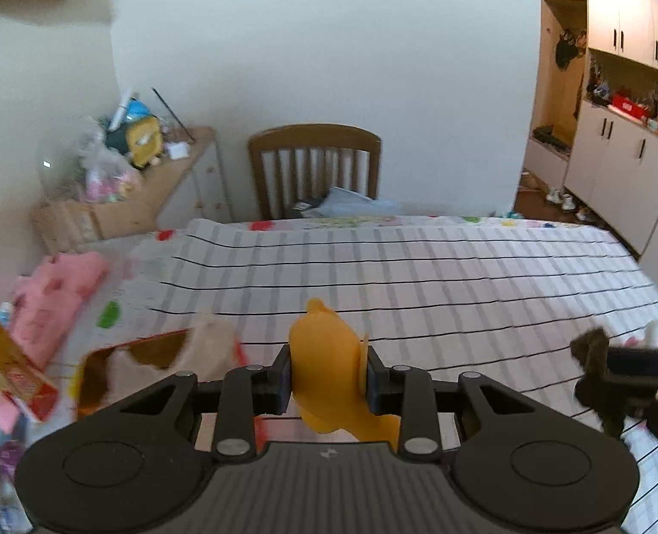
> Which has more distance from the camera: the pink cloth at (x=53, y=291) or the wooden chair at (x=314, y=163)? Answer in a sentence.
Comparing the wooden chair at (x=314, y=163) with the pink cloth at (x=53, y=291), the object at greater depth is the wooden chair.
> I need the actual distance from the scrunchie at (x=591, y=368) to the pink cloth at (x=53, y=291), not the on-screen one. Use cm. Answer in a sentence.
The direct distance between the scrunchie at (x=591, y=368) and the pink cloth at (x=53, y=291) works out to 68.9cm.
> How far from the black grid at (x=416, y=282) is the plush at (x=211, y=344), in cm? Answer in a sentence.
A straight line from the plush at (x=211, y=344) to the black grid at (x=416, y=282) would be 29.7cm long.
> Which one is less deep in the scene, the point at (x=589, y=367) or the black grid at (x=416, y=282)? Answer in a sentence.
From the camera's viewpoint, the closer of the point at (x=589, y=367) and the black grid at (x=416, y=282) is the point at (x=589, y=367).
